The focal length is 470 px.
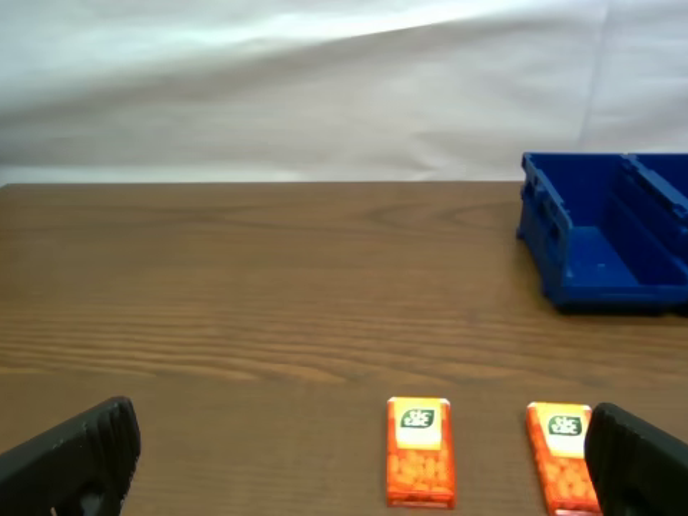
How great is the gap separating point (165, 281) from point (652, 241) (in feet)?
1.41

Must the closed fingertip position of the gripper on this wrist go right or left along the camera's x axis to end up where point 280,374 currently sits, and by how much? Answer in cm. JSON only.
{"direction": "left", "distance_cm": 4.7}

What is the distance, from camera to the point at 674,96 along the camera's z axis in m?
0.53

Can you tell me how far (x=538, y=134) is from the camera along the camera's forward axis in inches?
22.20

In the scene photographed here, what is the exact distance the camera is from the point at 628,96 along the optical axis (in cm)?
53.1

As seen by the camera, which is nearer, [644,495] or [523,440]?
[644,495]

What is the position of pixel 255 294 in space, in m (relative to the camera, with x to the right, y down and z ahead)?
(-0.079, 0.033, 0.418)

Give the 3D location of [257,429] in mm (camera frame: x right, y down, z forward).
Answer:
(-55, 108, 293)

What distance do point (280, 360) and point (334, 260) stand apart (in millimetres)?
141

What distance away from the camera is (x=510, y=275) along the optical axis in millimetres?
422

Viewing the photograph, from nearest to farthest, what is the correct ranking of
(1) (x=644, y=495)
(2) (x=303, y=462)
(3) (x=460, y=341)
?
(1) (x=644, y=495) → (2) (x=303, y=462) → (3) (x=460, y=341)

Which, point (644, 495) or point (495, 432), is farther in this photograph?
point (495, 432)

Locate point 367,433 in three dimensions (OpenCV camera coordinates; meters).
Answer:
(0.015, 0.109, 0.287)

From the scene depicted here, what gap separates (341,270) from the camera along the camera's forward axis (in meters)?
0.44

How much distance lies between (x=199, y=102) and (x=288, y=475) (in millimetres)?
483

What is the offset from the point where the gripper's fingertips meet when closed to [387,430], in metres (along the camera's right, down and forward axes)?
(0.025, 0.072, 0.192)

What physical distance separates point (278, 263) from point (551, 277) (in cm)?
24.8

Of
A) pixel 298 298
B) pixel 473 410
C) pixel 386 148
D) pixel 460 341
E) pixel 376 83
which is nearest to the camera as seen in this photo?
pixel 473 410

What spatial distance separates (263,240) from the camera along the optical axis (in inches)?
19.69

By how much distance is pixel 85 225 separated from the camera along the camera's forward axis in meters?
0.55

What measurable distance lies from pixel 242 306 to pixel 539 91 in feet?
1.37

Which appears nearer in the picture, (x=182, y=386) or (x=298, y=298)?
(x=182, y=386)

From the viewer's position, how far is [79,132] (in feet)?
2.08

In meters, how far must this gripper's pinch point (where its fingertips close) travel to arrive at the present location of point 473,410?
0.23

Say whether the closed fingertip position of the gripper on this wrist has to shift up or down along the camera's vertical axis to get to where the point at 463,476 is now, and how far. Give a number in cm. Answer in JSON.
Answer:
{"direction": "down", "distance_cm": 8.7}

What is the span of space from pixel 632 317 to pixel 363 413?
0.765 feet

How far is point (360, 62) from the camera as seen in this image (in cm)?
54.4
